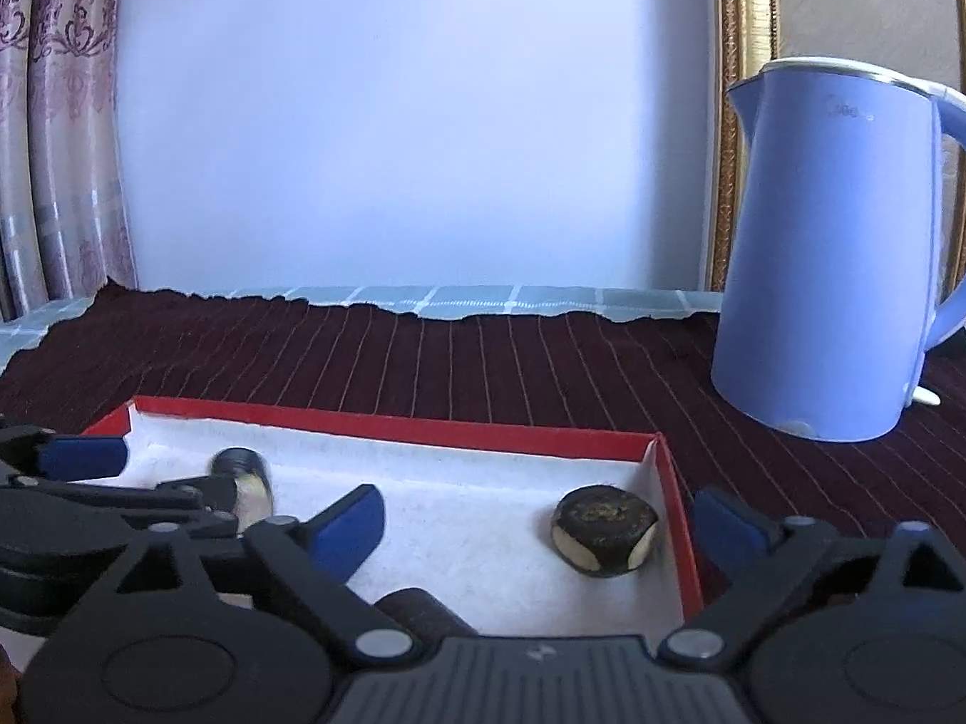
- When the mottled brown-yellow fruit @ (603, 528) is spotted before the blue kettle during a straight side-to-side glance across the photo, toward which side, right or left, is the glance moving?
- Right.
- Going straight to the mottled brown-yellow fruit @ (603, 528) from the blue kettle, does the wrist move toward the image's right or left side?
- Left.
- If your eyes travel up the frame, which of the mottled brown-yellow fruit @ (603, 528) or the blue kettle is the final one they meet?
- The blue kettle.
